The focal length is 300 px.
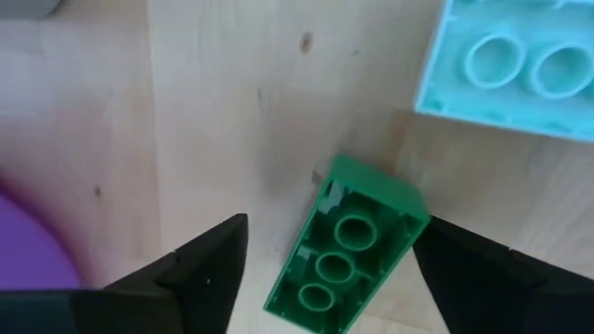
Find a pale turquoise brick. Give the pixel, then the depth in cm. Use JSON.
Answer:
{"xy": [505, 64], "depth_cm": 7.3}

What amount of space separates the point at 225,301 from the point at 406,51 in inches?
3.48

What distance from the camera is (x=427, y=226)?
0.093 metres

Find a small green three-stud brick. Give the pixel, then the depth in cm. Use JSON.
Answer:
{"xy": [348, 245], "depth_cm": 9.4}

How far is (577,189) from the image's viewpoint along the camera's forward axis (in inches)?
3.67

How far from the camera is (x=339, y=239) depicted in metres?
0.093

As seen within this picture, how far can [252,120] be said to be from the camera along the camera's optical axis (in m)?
0.105

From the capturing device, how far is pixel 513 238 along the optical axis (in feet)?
0.343

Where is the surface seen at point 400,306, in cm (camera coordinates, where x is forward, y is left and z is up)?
(12.8, -4.3, -5.8)

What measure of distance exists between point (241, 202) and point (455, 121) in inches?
3.23

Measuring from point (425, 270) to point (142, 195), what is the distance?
4.57 inches

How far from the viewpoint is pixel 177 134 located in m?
0.114

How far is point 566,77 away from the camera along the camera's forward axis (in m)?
0.072

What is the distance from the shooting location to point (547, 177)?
0.094 metres

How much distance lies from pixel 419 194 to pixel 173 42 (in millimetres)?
97

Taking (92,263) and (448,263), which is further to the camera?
(92,263)

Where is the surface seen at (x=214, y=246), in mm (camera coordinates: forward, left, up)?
(78, 22, -20)

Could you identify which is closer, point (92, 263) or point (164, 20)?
point (164, 20)

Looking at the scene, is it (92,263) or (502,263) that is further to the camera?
(92,263)
